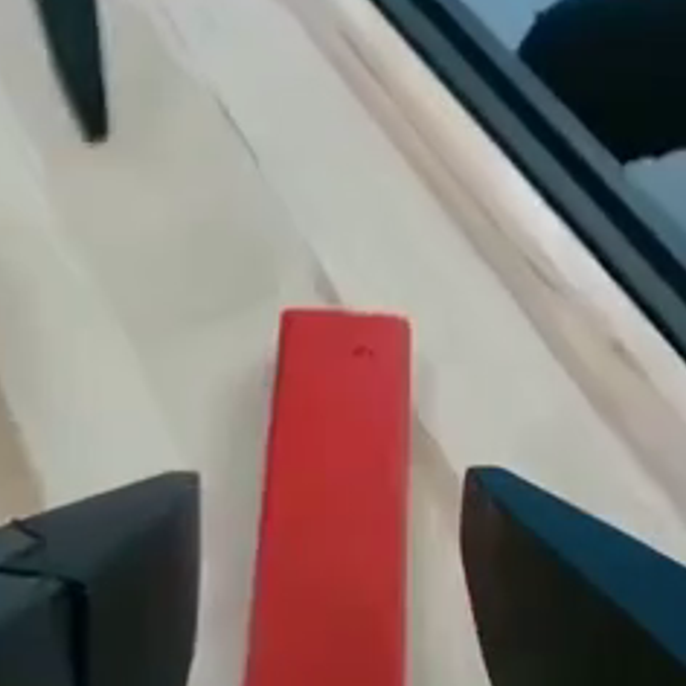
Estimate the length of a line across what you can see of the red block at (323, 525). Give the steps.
Actual span ≈ 2.4 cm
Endpoints: (264, 524), (406, 528)
Span in pixels = √((406 - 264)² + (528 - 524)²) = 142 px
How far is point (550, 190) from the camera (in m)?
0.217
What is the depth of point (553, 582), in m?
0.079
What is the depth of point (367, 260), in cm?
20.7
